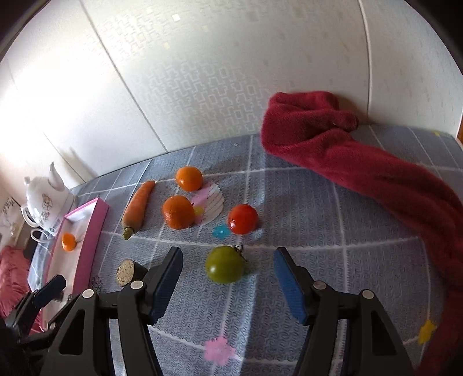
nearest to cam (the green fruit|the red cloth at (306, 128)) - The green fruit
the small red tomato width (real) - 1in
